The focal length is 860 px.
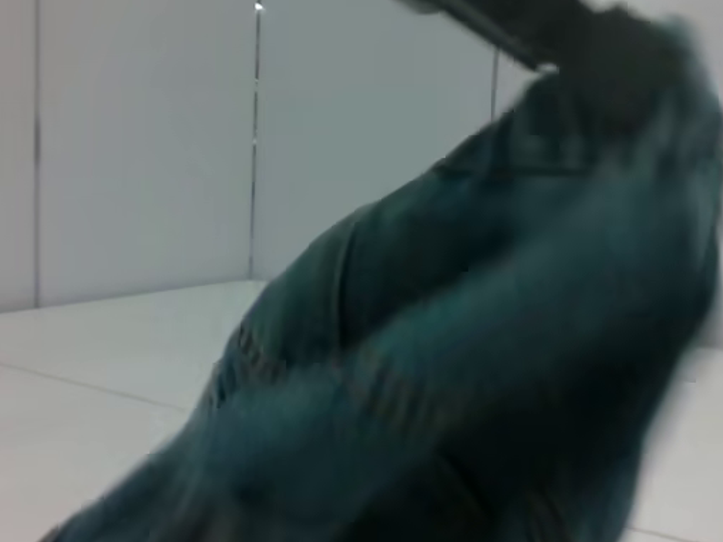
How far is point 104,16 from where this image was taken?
104.3 centimetres

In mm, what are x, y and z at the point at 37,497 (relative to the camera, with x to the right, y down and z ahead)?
(-173, 121, 463)

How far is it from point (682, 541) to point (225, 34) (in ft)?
3.177

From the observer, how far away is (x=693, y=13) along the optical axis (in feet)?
3.203

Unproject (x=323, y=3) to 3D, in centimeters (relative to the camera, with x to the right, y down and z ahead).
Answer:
(-5.4, -38.5, 123.5)

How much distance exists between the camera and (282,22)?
1.271m

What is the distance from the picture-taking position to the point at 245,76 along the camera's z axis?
1.265m

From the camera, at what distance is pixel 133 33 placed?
1083mm

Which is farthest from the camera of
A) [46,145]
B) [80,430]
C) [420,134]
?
[420,134]

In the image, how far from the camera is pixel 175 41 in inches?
44.95

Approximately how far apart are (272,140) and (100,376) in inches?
25.10

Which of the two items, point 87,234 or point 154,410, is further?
point 87,234

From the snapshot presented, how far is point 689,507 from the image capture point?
508 millimetres

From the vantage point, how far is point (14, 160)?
969 mm

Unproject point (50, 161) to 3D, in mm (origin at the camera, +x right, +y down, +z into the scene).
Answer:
(-365, -129, 1007)

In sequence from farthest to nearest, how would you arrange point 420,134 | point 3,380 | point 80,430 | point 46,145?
point 420,134
point 46,145
point 3,380
point 80,430

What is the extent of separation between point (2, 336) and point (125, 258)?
0.915 feet

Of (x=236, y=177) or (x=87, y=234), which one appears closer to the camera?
(x=87, y=234)

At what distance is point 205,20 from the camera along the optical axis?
1.184 metres

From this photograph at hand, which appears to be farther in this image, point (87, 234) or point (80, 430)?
point (87, 234)

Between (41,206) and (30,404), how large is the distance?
431mm

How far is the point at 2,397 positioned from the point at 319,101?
0.721 metres

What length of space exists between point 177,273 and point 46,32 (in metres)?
0.372
